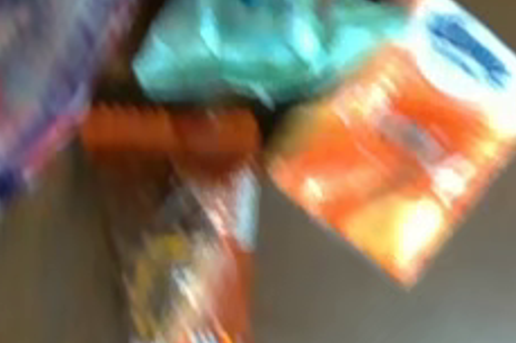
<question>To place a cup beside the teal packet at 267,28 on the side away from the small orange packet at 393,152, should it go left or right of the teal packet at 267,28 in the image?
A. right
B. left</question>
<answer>B</answer>
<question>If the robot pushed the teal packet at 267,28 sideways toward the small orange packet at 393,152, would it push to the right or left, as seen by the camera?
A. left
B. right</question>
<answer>B</answer>
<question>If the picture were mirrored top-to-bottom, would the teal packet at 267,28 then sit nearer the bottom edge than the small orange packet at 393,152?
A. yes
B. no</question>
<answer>A</answer>
